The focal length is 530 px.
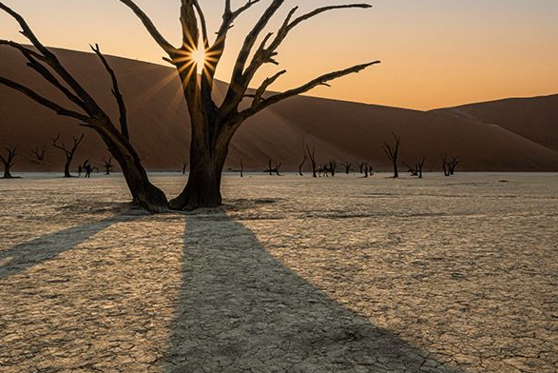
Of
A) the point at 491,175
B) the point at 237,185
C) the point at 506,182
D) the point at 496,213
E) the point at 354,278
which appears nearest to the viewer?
the point at 354,278

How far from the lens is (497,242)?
6764 millimetres

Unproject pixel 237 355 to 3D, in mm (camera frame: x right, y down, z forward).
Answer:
(-218, 842, 2748)

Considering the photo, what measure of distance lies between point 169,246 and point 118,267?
3.97ft

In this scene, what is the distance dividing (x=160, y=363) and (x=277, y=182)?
26314 mm

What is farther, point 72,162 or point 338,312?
point 72,162

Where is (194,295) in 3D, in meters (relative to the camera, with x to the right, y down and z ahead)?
(-0.62, 0.78, 3.90)

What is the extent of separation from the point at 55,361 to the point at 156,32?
342 inches

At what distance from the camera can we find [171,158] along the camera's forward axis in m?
60.8

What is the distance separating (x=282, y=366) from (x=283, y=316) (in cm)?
82

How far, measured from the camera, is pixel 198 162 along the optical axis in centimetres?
1067

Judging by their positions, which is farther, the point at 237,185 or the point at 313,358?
the point at 237,185

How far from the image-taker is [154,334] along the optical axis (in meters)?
3.02

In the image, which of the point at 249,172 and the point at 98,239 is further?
the point at 249,172

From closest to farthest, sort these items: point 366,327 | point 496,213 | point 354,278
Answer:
point 366,327 < point 354,278 < point 496,213

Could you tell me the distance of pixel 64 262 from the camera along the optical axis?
16.3ft

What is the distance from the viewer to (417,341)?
3.06 metres

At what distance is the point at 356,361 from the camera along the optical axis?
2740 mm

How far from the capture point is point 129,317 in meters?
3.33

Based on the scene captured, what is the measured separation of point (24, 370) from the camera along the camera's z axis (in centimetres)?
246

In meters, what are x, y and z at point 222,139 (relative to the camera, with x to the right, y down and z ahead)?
(-1.15, -0.96, 10.73)

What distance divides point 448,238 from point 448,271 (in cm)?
214

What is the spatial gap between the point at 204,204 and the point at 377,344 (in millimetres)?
8252
